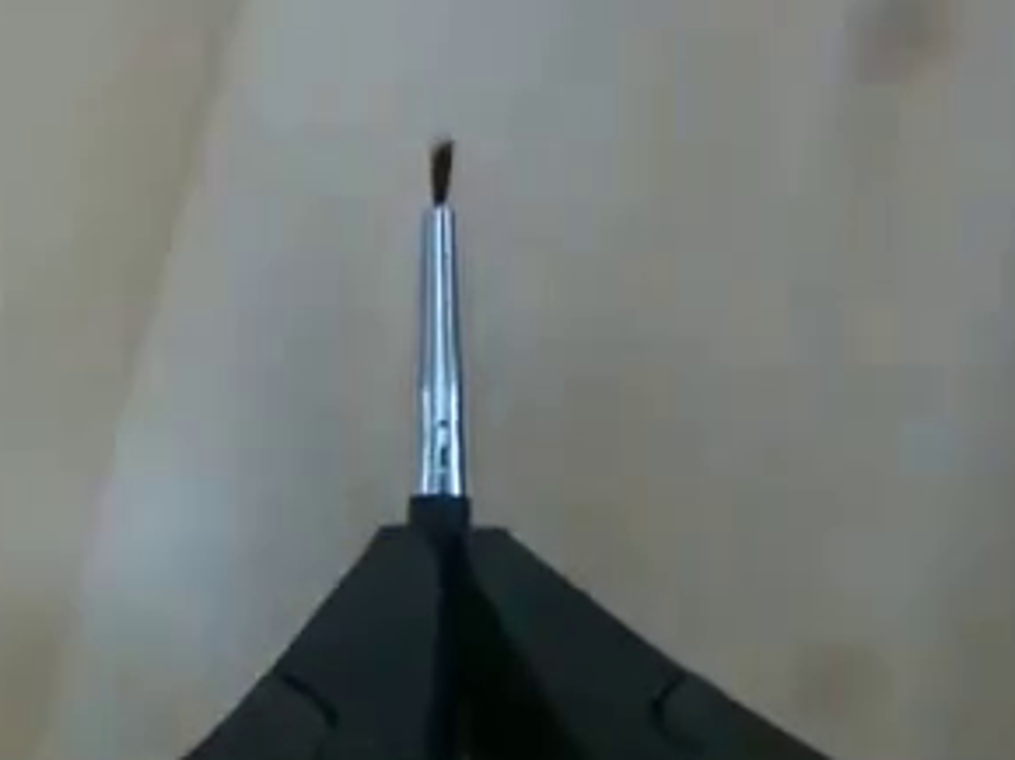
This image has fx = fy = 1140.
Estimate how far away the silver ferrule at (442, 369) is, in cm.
11.9
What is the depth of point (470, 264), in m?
0.121
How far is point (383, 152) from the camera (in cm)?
12.3
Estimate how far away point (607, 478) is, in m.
0.118
